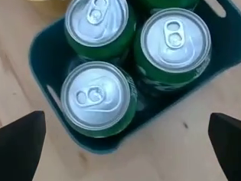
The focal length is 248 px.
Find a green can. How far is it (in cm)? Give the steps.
Position in the image: (126, 119)
Opposite edges: (60, 99), (137, 99)
Span in pixels = 137 - 60 = 77 px
Physical span ≈ 6.1 cm
Distance from the camera = focal length · physical span / span in pixels = 248 · 6.1 / 77 = 19.6 cm
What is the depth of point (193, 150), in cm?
29.4
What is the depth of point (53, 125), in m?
0.319
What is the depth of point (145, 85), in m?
0.251
